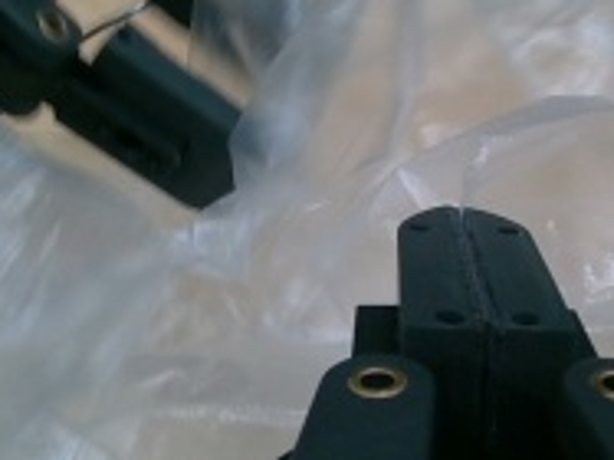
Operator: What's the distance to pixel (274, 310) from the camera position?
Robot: 0.308 metres
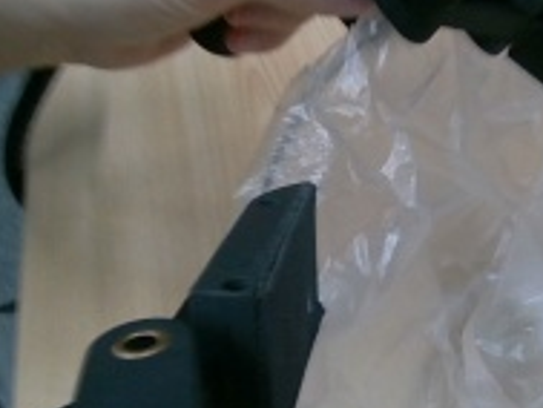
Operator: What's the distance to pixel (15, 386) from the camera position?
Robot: 0.303 metres
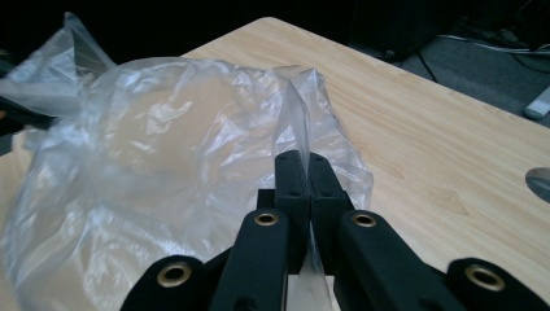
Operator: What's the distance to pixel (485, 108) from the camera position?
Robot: 0.364 metres
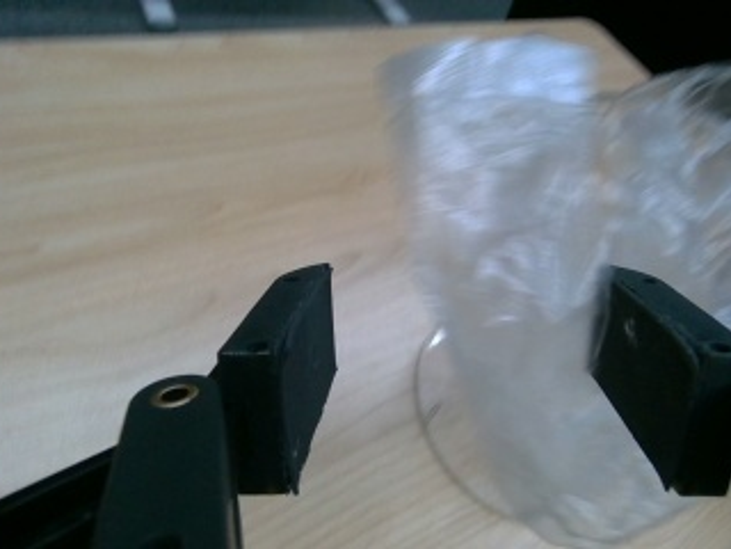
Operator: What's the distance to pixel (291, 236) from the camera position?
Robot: 0.324 metres
